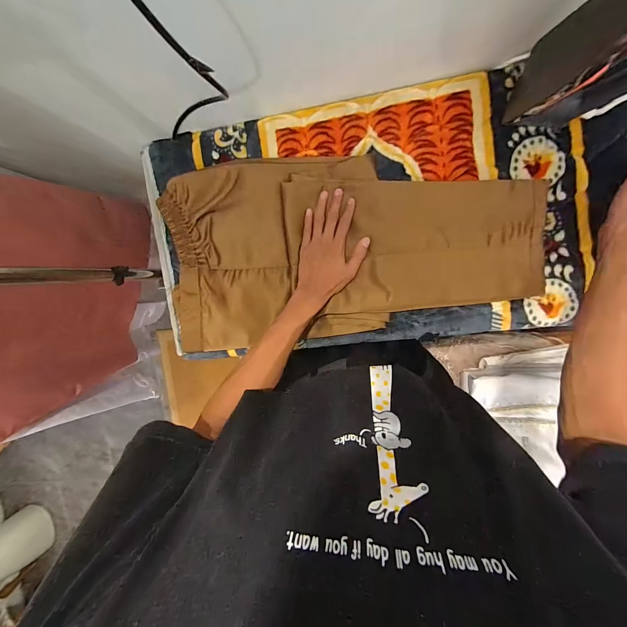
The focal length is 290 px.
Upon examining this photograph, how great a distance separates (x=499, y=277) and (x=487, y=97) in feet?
0.894

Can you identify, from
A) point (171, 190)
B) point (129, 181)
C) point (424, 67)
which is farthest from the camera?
point (129, 181)

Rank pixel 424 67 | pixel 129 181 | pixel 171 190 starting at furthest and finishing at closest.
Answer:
pixel 129 181 > pixel 171 190 > pixel 424 67

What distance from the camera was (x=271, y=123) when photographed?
0.497m

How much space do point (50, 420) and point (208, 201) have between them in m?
0.518

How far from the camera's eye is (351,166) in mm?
480

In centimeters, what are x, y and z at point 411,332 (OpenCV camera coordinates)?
(16.7, 3.3, 50.0)

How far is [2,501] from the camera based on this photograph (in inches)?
67.05

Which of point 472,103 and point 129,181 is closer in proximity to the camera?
point 472,103

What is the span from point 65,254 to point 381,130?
0.610 m

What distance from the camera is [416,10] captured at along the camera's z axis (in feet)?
1.234

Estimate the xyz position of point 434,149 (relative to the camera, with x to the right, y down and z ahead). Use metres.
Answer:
(0.192, -0.259, 0.464)

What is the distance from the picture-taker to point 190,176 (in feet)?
1.600

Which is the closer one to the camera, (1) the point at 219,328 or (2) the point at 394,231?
(2) the point at 394,231

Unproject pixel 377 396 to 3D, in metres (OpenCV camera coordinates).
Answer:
(0.070, 0.090, 0.319)

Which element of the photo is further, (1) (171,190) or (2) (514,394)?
(2) (514,394)

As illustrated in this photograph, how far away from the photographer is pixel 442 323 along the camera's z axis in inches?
19.44

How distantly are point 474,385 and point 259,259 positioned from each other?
68.3 centimetres

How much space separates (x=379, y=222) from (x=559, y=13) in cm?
30.7

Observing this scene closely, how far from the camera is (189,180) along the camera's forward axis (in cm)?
49.0

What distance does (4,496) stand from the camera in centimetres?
168.6

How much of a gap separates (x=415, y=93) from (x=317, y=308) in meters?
0.369

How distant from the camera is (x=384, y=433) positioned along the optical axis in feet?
0.909
